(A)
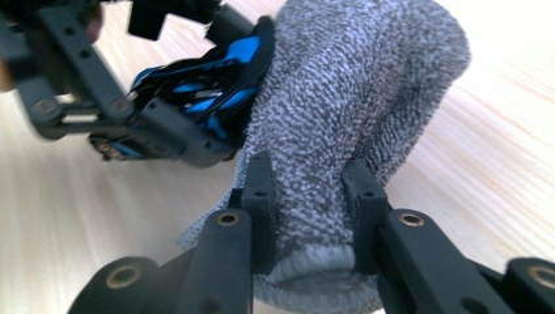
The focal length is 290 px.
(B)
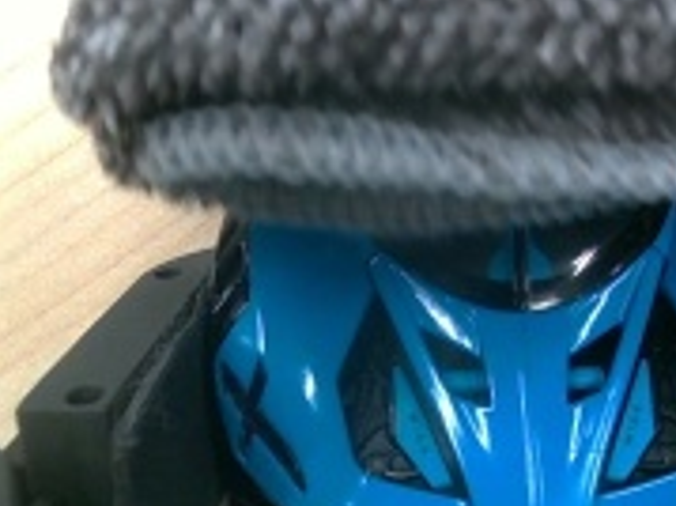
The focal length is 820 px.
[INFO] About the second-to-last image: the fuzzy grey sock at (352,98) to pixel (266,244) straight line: 5.2 cm
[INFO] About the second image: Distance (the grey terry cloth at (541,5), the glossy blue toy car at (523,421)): 3.7 cm
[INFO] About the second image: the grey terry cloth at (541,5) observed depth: 6.8 cm
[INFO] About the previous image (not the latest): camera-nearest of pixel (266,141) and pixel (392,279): pixel (392,279)
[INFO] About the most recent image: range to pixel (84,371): 7.1 cm
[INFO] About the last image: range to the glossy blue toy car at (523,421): 7.4 cm
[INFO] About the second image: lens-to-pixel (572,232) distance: 8.0 cm
